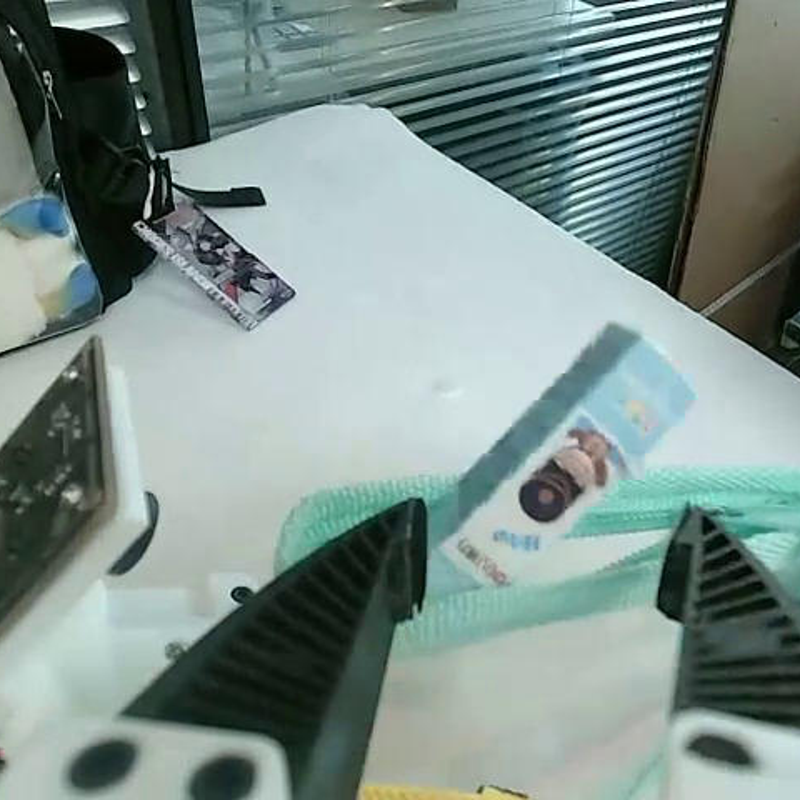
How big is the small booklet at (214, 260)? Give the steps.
Physical span ≈ 9.6 cm
Edges: (163, 217), (272, 310)
Span in pixels = sqrt((272 - 163)^2 + (310 - 217)^2) = 143 px
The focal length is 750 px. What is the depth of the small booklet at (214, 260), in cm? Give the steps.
Depth = focal length * physical span / span in pixels = 750 * 9.6 / 143 = 50.3 cm
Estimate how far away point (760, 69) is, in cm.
103.7
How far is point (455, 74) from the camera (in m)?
0.847
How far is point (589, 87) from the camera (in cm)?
99.8
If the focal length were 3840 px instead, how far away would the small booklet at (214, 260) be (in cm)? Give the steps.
Depth = focal length * physical span / span in pixels = 3840 * 9.6 / 143 = 257.8 cm
